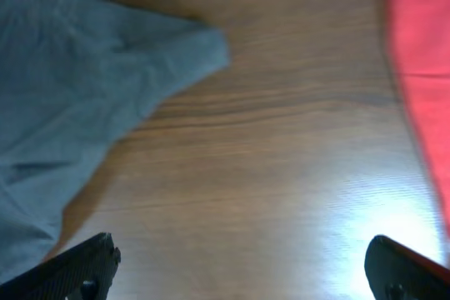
For this image, determine the depth of the navy garment at (x=85, y=59). In centimeters, please. Use a full sentence.
From the viewpoint of this photo, the navy garment at (x=85, y=59) is 24.9 centimeters away.
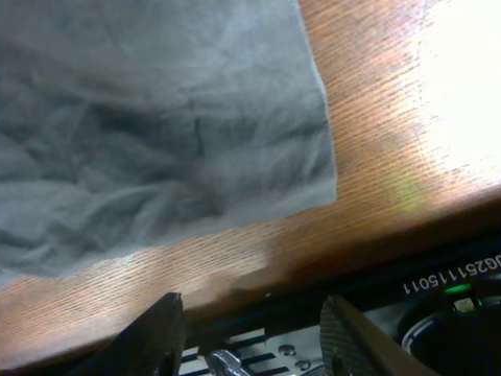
For this image, determine the depth of the navy garment at (x=125, y=130). In centimeters, please. Use a full sentence.
From the viewpoint of this photo, the navy garment at (x=125, y=130) is 13.2 centimeters away.
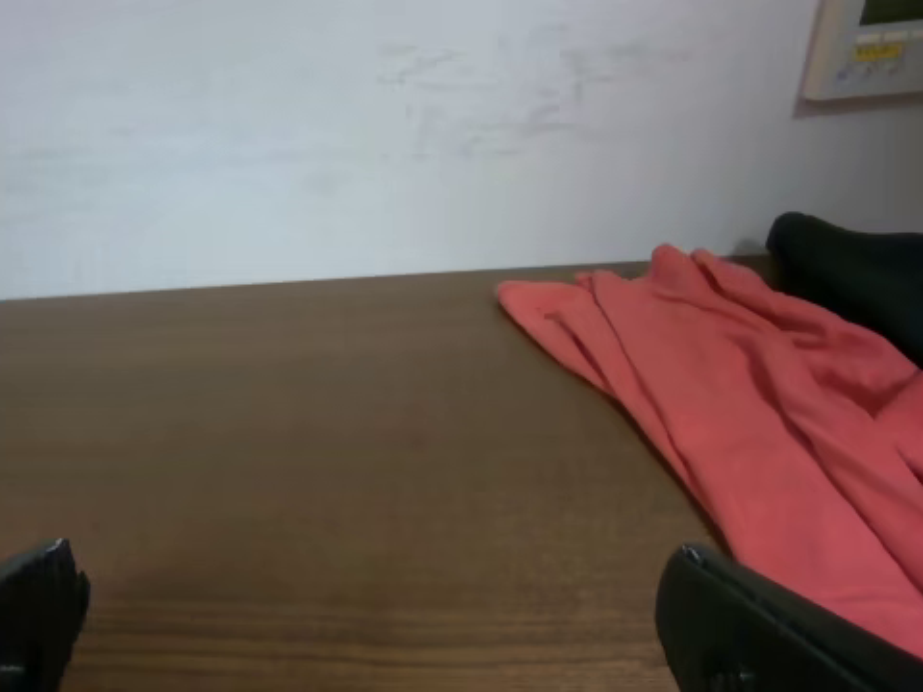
For this image, determine the depth of the orange garment at (x=822, y=443). In centimeters, please. Use a full sentence.
From the viewpoint of this photo, the orange garment at (x=822, y=443) is 32.5 centimeters away.
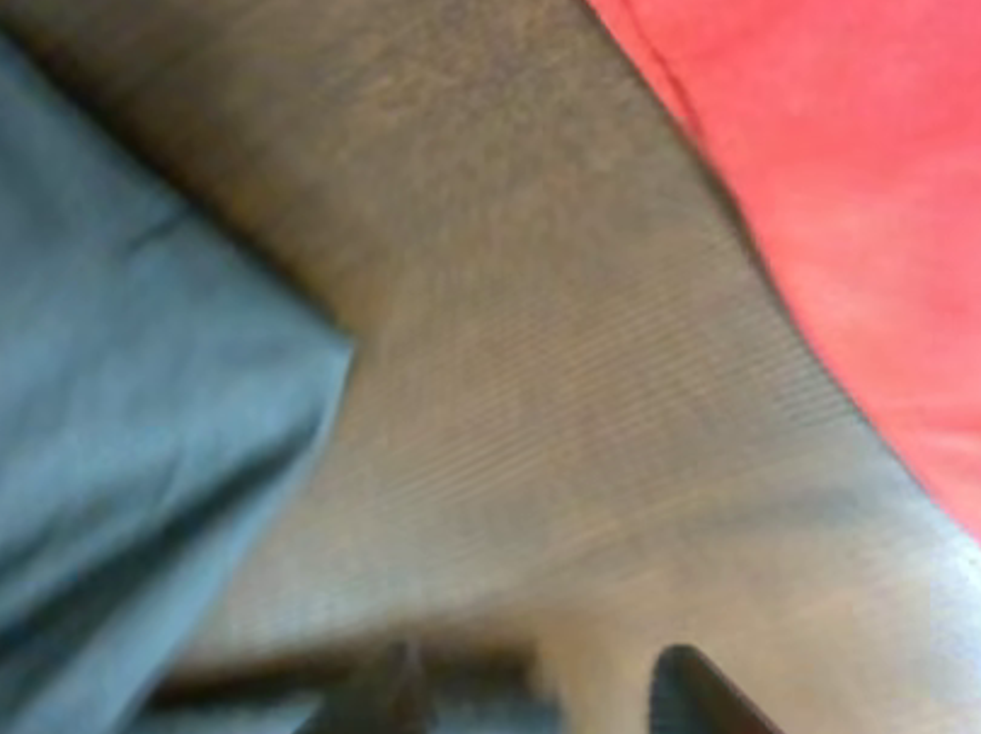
For this image, determine the depth of the navy garment at (x=54, y=376). In centimeters, please. Use a full sentence.
From the viewpoint of this photo, the navy garment at (x=54, y=376) is 20.9 centimeters away.
